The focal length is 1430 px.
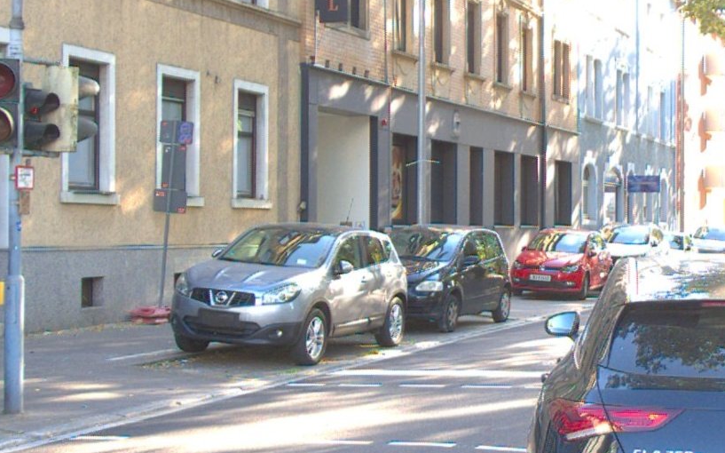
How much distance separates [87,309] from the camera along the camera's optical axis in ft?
69.0

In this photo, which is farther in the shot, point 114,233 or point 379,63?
point 379,63

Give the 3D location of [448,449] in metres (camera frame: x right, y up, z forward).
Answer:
(0.61, -1.51, 10.16)

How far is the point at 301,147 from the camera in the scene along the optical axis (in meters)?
27.7

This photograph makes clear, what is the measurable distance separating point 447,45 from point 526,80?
7.49 metres

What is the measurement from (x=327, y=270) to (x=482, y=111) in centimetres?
2034

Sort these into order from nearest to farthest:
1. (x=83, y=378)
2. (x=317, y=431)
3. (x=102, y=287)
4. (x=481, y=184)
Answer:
1. (x=317, y=431)
2. (x=83, y=378)
3. (x=102, y=287)
4. (x=481, y=184)

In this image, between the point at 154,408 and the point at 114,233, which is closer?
the point at 154,408

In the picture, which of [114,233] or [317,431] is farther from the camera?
[114,233]

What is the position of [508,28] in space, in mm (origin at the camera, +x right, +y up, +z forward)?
(4108, 5287, 40125)

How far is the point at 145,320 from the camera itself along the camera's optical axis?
21.9m

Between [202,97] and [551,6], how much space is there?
21936 mm

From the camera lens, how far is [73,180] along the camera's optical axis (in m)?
21.1

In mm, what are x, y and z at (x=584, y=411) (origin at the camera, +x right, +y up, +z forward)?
(825, -658, 5286)

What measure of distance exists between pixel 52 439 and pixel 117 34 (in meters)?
10.9

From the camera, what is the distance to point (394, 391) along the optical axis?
14360 mm

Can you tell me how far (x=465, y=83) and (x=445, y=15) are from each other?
1936 mm

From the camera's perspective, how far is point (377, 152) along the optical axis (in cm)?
3074

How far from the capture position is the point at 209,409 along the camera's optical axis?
44.5 feet

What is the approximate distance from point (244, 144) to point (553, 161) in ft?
64.2

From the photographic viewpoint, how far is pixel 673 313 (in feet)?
18.2

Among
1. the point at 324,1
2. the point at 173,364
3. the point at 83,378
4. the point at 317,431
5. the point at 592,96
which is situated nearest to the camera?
the point at 317,431

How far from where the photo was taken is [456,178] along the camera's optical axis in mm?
35905
